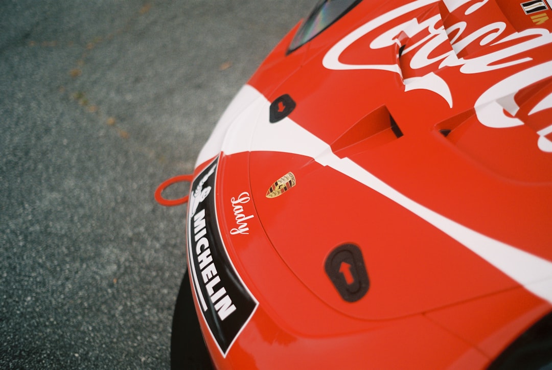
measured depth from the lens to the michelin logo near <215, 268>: 92 cm
